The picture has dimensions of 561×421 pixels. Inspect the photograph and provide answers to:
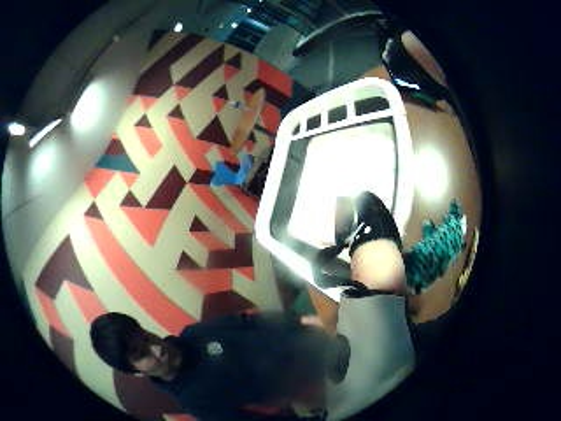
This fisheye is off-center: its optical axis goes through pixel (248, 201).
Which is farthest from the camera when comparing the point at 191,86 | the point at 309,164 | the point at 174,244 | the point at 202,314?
the point at 191,86

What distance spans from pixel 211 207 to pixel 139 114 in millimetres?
2050

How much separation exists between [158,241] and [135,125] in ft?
6.389

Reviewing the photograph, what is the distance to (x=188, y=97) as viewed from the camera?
6.304 ft

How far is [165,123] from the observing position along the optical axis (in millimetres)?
1880

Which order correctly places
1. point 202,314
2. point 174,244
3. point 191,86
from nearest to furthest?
point 202,314, point 174,244, point 191,86

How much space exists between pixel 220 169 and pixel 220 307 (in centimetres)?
179.2

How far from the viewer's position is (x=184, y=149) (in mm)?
2127

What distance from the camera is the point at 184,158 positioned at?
2.143m

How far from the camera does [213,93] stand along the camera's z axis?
2.070 m

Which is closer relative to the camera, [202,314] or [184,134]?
[202,314]

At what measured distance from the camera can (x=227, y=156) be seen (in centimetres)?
248.5

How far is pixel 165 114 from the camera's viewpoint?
1.847m

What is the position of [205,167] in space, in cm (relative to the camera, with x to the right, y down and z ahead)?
(-76.9, -61.0, 234.1)

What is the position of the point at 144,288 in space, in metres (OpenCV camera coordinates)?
(-0.857, 0.719, 0.808)

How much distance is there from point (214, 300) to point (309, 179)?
129.4cm

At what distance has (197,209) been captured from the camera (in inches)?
71.03

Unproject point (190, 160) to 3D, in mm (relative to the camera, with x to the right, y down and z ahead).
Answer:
(-1017, -711, 2193)

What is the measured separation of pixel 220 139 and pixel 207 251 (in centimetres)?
194.9

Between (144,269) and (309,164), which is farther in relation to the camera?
(144,269)

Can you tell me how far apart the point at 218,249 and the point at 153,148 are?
1874mm

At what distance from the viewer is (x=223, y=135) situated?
2.370 meters

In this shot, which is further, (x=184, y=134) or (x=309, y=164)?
(x=184, y=134)
